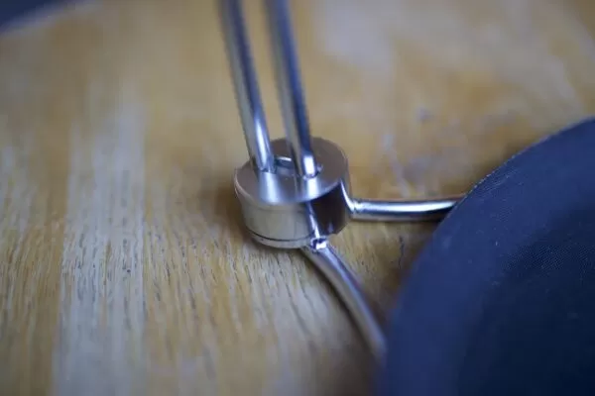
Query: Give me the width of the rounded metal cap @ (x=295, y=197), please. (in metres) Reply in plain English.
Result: Maybe 0.027 m.
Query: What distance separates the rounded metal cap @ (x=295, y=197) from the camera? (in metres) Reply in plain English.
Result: Depth: 0.221 m.
